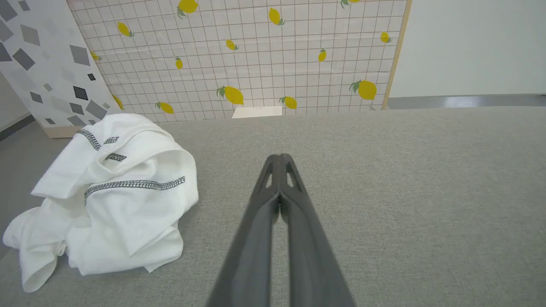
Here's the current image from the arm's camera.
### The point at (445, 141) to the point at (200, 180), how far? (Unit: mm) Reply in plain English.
Just about 382 mm.

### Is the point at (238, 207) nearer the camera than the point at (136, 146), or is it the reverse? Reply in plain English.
The point at (136, 146) is closer to the camera.

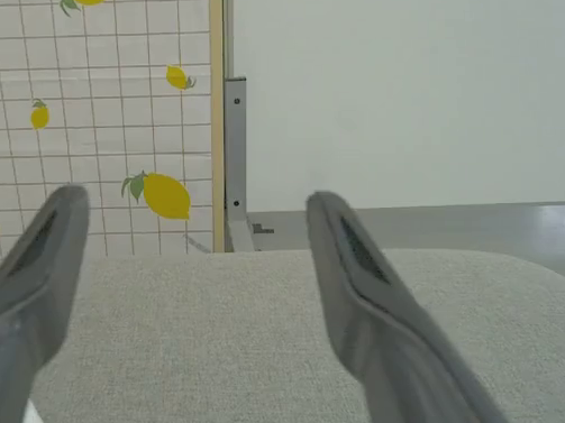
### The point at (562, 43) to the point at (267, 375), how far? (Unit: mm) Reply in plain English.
Just about 1026 mm.

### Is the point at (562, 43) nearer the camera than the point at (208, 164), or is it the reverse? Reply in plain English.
The point at (208, 164) is closer to the camera.

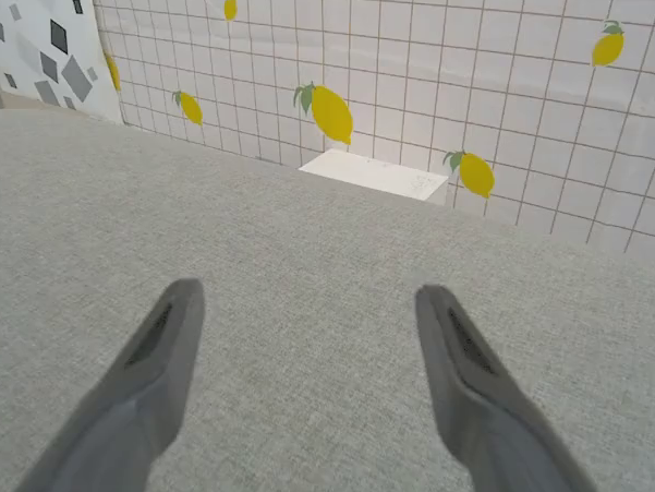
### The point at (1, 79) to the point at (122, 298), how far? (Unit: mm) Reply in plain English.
Just about 1496 mm.

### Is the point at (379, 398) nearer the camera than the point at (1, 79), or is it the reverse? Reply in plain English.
The point at (379, 398) is closer to the camera.

